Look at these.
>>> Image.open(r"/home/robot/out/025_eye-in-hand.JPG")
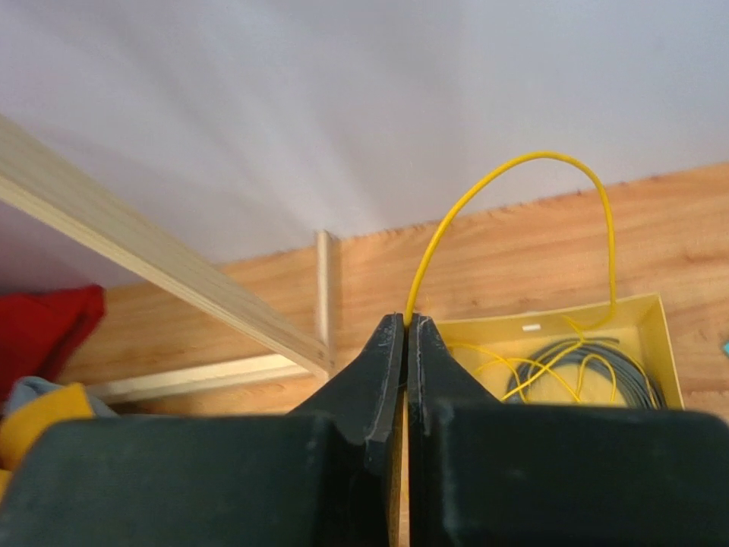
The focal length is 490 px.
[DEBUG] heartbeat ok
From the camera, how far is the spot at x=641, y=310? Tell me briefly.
35.5 cm, roughly.

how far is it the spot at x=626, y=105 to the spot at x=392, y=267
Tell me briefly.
About 24.7 cm, straight-line.

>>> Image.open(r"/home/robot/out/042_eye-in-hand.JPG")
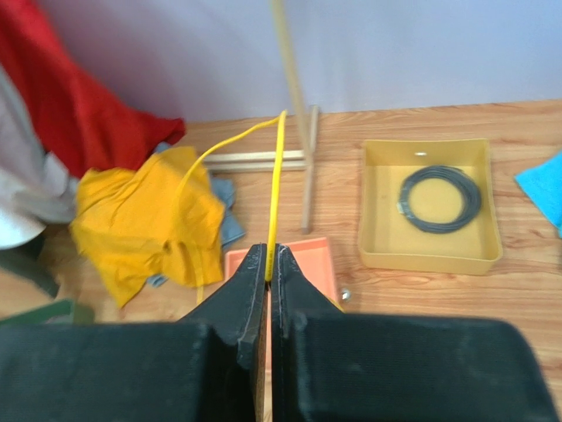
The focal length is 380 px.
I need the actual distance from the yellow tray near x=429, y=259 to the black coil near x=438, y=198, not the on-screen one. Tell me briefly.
About 13.5 cm.

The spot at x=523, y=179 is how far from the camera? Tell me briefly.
Maybe 59.9 cm.

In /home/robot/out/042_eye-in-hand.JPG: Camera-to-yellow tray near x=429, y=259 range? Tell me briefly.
Close to 52.2 cm.

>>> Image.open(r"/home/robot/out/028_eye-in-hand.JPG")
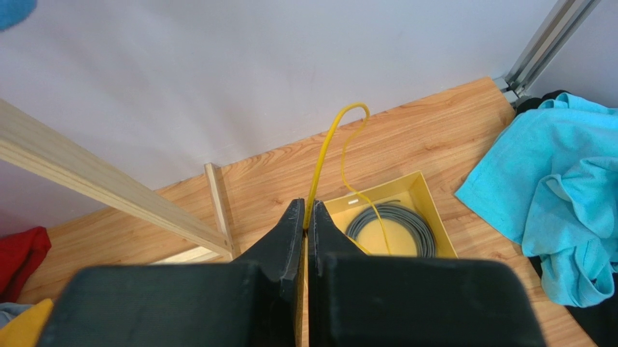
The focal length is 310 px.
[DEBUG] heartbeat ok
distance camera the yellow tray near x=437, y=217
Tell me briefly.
38.1 cm from the camera.

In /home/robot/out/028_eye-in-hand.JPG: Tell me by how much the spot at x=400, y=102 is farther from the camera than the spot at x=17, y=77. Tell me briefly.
It's 23.2 cm farther away.

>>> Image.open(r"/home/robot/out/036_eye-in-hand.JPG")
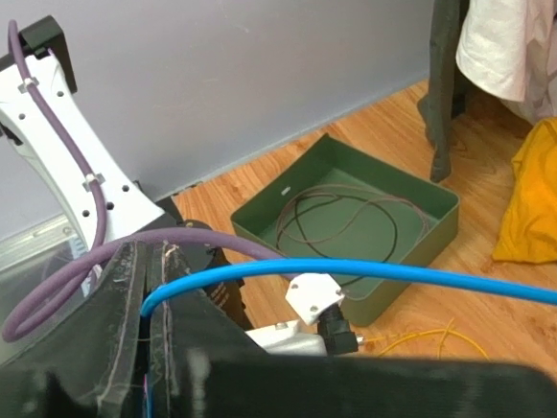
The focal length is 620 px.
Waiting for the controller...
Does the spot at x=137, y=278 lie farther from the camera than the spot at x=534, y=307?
Nope.

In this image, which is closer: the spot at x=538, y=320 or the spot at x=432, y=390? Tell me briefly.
The spot at x=432, y=390 is nearer.

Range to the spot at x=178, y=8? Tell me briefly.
80.1 cm or so.

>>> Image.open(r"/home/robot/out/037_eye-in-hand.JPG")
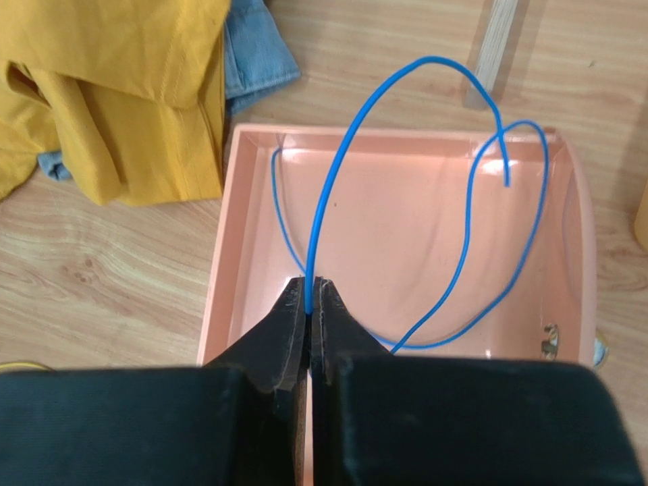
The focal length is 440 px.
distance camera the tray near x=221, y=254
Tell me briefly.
23.3 cm from the camera.

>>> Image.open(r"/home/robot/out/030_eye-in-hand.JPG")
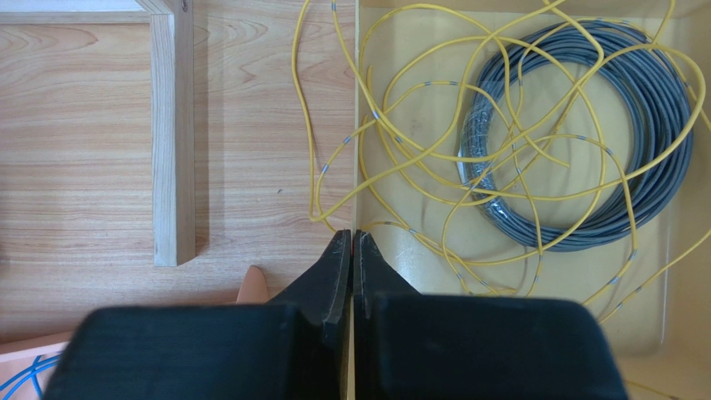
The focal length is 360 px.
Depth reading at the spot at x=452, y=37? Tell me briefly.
Approximately 19.5 cm.

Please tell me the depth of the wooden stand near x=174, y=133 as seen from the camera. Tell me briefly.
The camera is 17.4 cm from the wooden stand near x=174, y=133.

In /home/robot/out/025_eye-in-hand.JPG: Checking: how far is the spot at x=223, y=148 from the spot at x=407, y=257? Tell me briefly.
Just about 19.7 cm.

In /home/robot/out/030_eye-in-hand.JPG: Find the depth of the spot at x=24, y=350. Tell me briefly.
I'd say 17.0 cm.

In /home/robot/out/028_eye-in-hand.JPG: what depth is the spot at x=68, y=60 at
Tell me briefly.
Its depth is about 27.2 cm.

